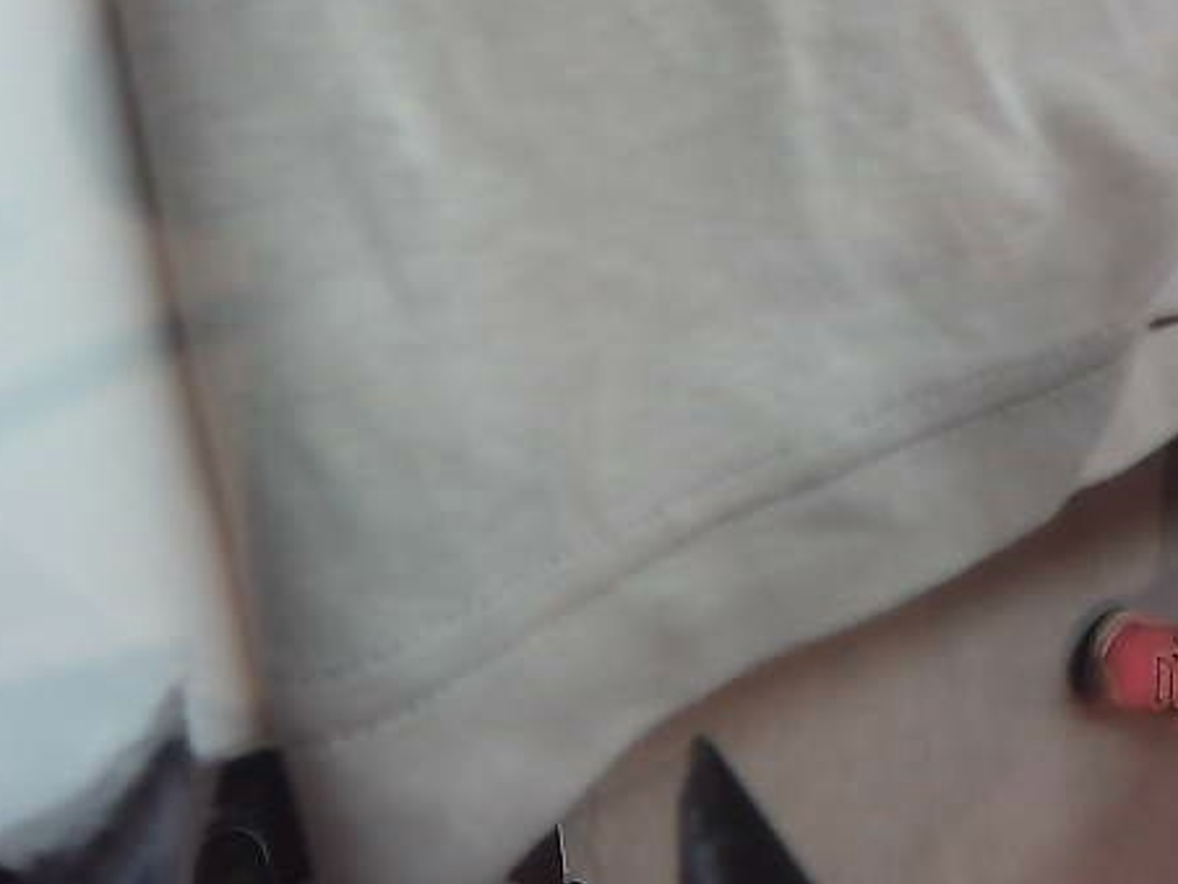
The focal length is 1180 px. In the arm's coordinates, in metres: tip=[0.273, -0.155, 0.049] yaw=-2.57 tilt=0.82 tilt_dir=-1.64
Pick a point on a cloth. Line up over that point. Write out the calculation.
Cloth: pixel (707, 105)
Where the gripper would land: (337, 730)
Error right in the image ≈ 0.046 m
Error up in the image ≈ 0.069 m
Image right, in the arm's axes = (cos(yaw), sin(yaw)) = (cos(-2.57), sin(-2.57)) = (-0.841, -0.541)
Image up, in the arm's axes = (-sin(yaw), cos(yaw)) = (0.541, -0.841)
Move = error right × image right + error up × image up = 0.046 × (-0.841, -0.541) + 0.069 × (0.541, -0.841) = (-0.001, -0.083) m
Target = tip + move = (0.273, -0.155) + (-0.001, -0.083) = (0.272, -0.238) m
Length of the move = √((-0.001)² + (-0.083)²) = 0.083 m
Already lined up (within 0.02 m)? 0.083 ≥ 0.02, so no
